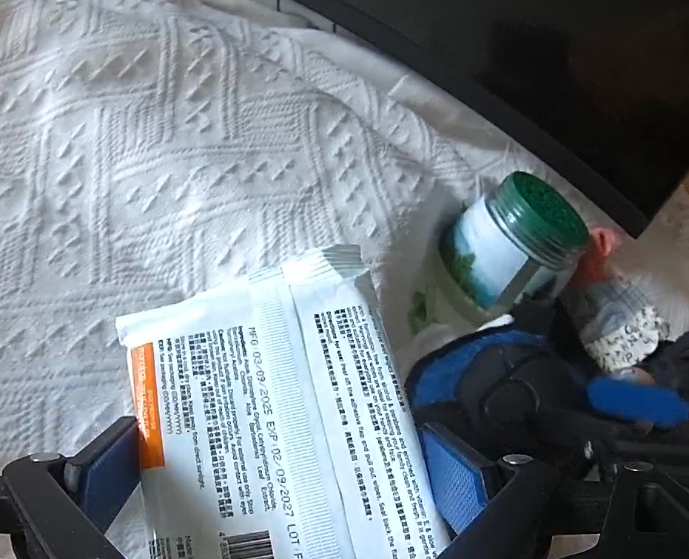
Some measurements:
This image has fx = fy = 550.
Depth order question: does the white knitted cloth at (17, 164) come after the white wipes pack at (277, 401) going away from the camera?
Yes.
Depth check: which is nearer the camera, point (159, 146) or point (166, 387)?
point (166, 387)
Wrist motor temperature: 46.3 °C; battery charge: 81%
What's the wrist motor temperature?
46.3 °C
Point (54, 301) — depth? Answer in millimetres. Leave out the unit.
206
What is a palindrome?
A palindrome is a word or phrase that reads the same forwards and backwards.
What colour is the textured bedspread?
White
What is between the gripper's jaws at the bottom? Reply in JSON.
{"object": "white wipes pack"}
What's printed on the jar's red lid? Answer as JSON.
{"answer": "The jar's lid is green, not red, and no print is readable on it."}
